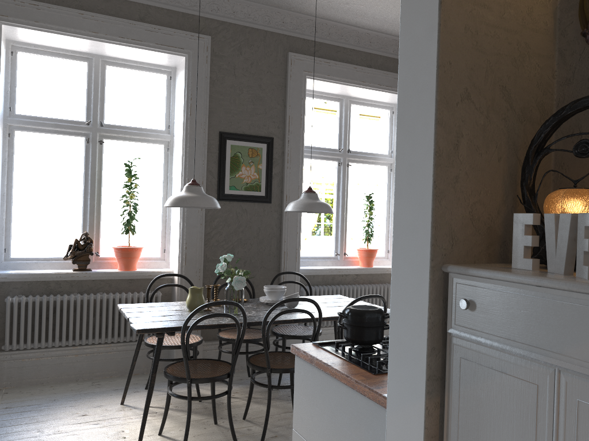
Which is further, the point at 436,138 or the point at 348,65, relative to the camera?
the point at 348,65

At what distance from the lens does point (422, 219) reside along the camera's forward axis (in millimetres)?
1384

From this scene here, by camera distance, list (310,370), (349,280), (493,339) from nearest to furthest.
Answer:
(493,339), (310,370), (349,280)

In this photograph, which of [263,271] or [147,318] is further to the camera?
[263,271]

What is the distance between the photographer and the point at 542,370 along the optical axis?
1.09 metres

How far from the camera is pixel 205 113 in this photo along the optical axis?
4.44m

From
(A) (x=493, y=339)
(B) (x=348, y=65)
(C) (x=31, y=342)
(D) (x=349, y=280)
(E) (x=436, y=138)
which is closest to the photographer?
(A) (x=493, y=339)

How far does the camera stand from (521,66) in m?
1.49

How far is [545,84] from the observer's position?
60.5 inches

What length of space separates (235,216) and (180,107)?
1.07m

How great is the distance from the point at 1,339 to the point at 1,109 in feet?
5.87

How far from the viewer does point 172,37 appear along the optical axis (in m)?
4.30

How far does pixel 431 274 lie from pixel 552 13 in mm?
897

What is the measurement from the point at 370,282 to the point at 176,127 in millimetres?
2576

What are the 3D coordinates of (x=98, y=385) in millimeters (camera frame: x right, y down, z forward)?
(-1768, 1334, 4123)

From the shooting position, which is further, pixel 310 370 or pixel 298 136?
pixel 298 136

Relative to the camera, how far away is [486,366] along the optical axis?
1227 mm

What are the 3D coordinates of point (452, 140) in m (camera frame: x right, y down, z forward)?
(0.37, -0.22, 1.37)

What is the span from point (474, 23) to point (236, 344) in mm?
2316

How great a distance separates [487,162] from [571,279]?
483 millimetres

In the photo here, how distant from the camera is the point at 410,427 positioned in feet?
4.59

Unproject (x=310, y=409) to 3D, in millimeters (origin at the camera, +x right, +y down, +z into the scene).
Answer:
(-25, 763, 2051)

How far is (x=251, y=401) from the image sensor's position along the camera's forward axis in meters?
3.87
